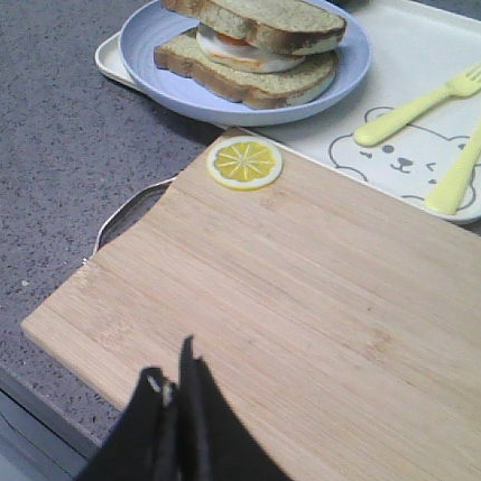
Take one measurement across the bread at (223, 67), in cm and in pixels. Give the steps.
True size ~ 15.6 cm
Edges: (154, 56), (328, 85)
Apparent size = sqrt((328 - 154)**2 + (85 - 56)**2) = 176 px
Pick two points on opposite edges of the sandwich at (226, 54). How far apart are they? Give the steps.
True size ~ 16.1 cm
Edges: (154, 54), (336, 54)
Apparent size = 336 - 154 = 182 px
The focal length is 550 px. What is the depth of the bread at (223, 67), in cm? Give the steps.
Depth = focal length * true size / apparent size = 550 * 15.6 / 176 = 48.8 cm
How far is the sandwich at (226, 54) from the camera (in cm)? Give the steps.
Depth = focal length * true size / apparent size = 550 * 16.1 / 182 = 48.7 cm
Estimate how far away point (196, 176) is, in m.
0.425
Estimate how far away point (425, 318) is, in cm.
34.0
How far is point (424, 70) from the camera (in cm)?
51.2
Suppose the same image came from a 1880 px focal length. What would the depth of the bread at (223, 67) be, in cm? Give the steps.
Depth = focal length * true size / apparent size = 1880 * 15.6 / 176 = 166.6 cm
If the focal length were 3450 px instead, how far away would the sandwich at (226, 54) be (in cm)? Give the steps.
Depth = focal length * true size / apparent size = 3450 * 16.1 / 182 = 305.2 cm
